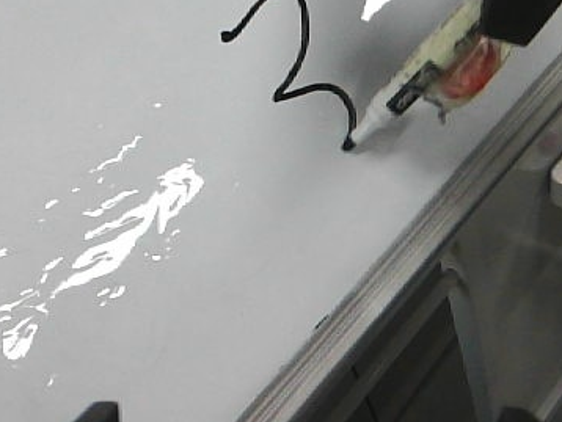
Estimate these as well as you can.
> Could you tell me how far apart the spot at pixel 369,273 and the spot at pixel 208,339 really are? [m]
0.081 m
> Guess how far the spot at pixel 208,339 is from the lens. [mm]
319 mm
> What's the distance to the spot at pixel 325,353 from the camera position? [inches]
13.2 in
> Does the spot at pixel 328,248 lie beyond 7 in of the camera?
Yes
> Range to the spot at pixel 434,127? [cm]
37.5 cm
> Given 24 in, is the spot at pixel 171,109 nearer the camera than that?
Yes
